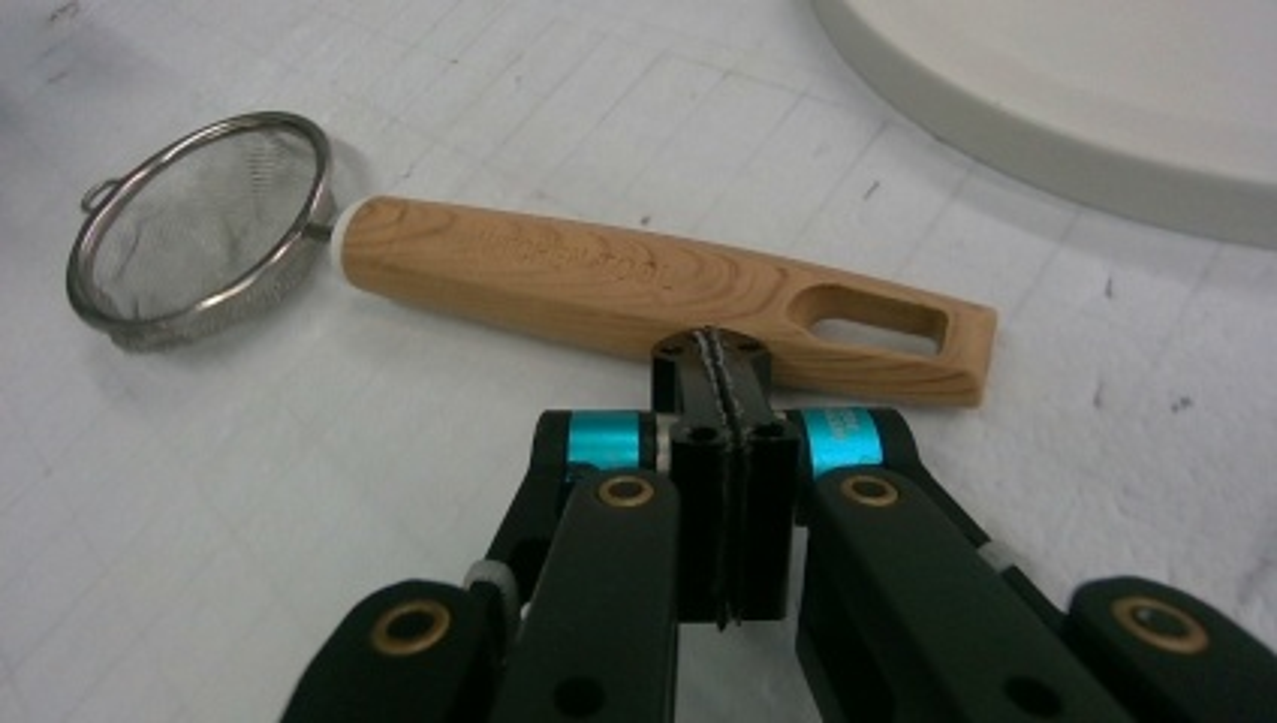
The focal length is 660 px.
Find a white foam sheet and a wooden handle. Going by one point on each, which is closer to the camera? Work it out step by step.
White foam sheet: at (269, 471), depth ≈ 13.5 cm
Wooden handle: at (600, 287), depth ≈ 11.2 cm
Compare the depths: 11.2 < 13.5
Closer to the camera: wooden handle
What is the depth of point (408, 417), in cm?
13.2
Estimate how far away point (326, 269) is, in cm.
15.9
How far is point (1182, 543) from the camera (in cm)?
8.6
